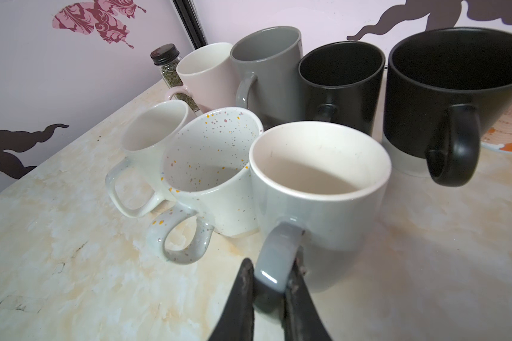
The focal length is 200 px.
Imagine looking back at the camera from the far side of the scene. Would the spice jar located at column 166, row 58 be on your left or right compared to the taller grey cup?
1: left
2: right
2: right
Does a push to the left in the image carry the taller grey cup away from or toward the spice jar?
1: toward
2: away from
1: toward
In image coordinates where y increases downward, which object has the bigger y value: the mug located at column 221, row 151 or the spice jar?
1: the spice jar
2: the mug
2: the mug
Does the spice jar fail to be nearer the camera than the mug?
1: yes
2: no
1: yes
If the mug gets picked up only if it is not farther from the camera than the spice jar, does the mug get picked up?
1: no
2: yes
2: yes
